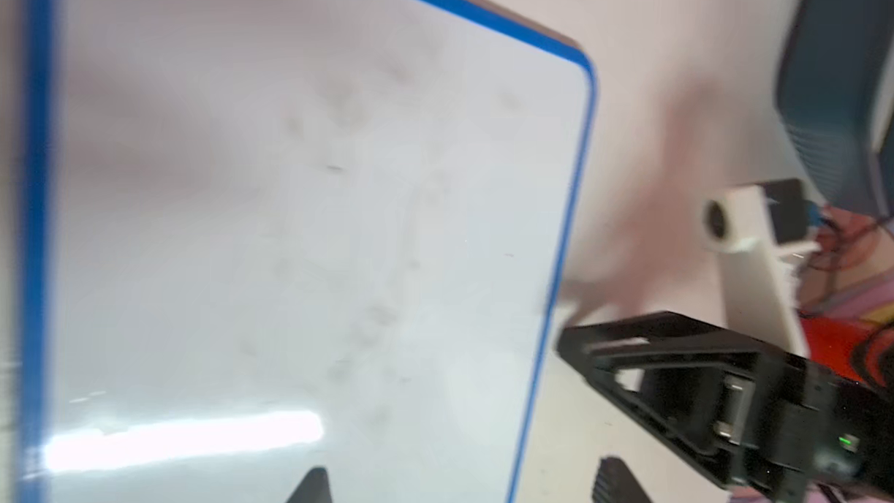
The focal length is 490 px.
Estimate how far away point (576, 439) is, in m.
0.323
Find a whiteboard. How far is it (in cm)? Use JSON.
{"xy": [305, 148], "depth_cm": 15.3}
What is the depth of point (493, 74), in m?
0.198
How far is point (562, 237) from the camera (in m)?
0.258
